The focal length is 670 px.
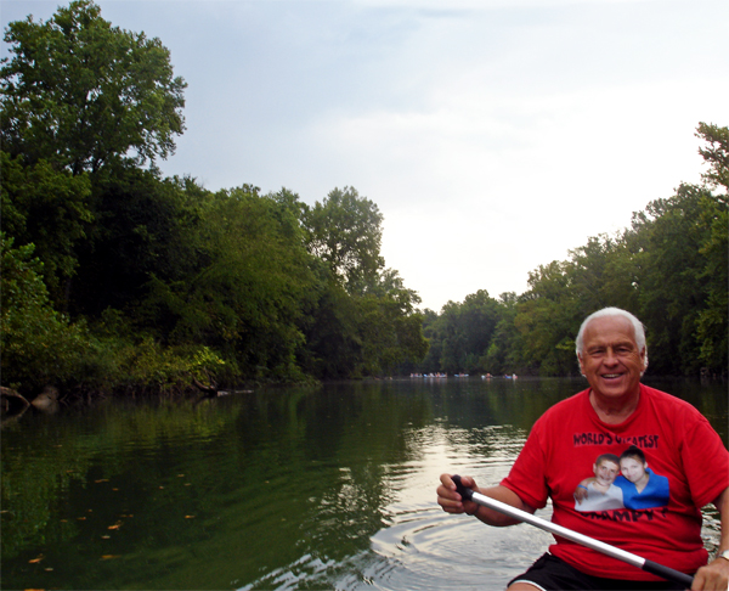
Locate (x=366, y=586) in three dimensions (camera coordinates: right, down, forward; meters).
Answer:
(0.01, 1.60, 3.70)

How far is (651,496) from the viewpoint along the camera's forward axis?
2562 mm

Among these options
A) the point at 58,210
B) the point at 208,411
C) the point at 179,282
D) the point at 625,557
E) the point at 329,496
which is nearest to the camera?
the point at 625,557

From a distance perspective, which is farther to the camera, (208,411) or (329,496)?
(208,411)

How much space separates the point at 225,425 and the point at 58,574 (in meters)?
8.91

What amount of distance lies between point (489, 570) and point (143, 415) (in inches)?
478

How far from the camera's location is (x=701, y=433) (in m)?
2.53

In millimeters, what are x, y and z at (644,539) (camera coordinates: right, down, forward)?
(1056, 919, 2535)

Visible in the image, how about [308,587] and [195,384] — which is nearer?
[308,587]

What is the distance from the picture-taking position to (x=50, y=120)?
25219 millimetres

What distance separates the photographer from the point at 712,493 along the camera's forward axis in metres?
2.48

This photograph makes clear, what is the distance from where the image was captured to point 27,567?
156 inches

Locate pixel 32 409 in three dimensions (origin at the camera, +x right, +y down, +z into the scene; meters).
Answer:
(-8.06, 2.75, 16.30)

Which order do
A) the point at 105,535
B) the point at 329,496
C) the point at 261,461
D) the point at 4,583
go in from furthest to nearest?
the point at 261,461 > the point at 329,496 > the point at 105,535 > the point at 4,583

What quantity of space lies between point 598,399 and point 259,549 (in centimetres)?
264

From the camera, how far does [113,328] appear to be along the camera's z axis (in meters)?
25.8

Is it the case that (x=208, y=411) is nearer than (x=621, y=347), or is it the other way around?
(x=621, y=347)

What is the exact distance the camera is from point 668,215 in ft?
132

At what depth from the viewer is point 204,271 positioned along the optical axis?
31.2 m

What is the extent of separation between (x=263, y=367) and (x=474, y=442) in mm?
27925

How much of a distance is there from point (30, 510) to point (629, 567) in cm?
477

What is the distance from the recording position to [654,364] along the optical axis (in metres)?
48.9

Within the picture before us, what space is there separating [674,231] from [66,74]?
109 ft
